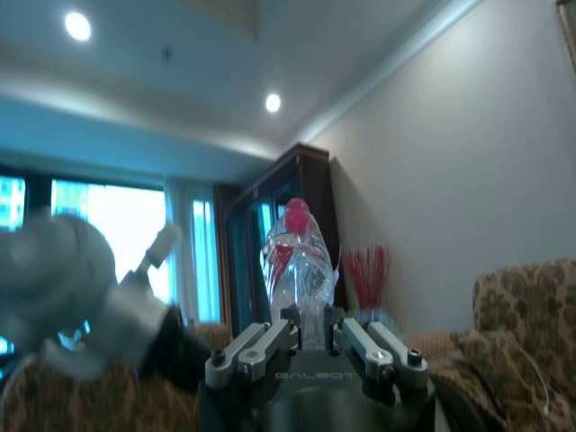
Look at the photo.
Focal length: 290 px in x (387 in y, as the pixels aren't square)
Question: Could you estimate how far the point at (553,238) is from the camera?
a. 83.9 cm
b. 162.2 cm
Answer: b

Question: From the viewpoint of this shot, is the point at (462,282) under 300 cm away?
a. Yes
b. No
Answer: a

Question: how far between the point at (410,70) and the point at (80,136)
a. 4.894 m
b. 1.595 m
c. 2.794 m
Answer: c

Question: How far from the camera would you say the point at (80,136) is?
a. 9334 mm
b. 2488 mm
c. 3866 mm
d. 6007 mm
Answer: b

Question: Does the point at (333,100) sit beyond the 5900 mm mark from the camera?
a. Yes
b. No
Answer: b

